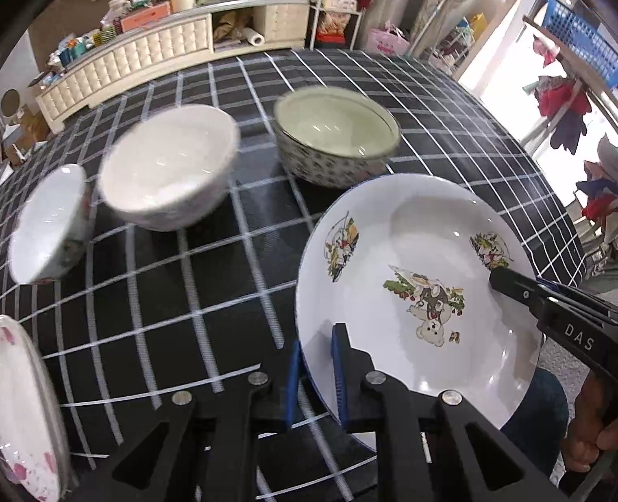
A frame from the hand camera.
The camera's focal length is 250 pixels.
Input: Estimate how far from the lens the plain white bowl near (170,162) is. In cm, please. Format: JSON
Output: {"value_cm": 18.7}
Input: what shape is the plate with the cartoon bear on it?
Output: the plate is round with a raised rim.
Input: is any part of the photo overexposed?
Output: yes, the area at the upper right is washed out by bright light.
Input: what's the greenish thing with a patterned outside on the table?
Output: a bowl
